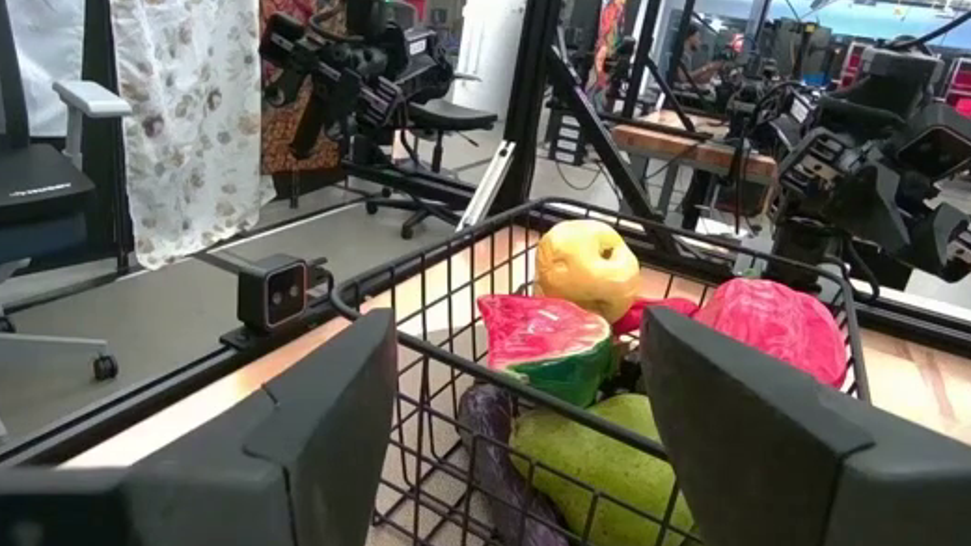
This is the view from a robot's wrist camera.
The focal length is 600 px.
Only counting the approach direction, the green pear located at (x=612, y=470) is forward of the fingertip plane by 12.2 centimetres.
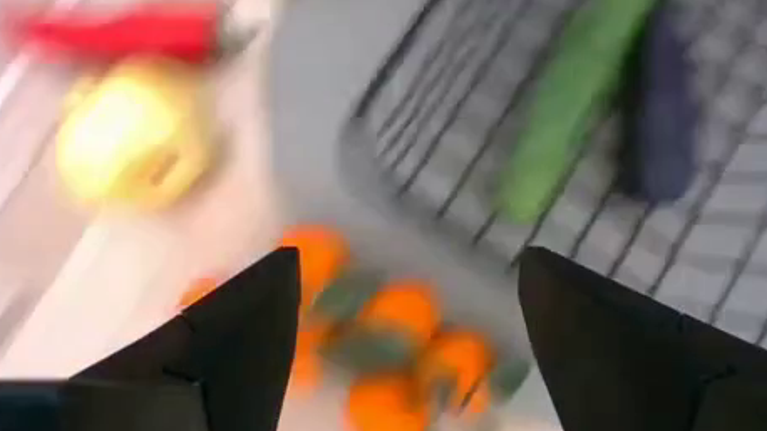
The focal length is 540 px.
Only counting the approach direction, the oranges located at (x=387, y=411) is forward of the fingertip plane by 11.0 centimetres.
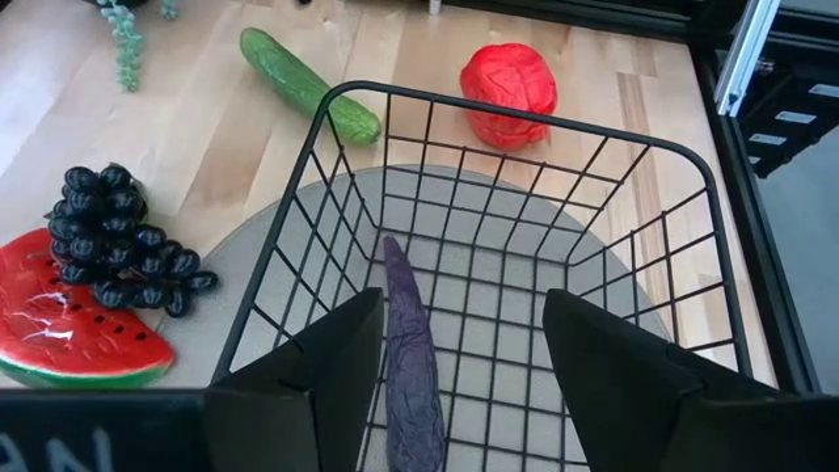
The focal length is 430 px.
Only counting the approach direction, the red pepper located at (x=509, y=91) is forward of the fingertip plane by 27.3 centimetres.
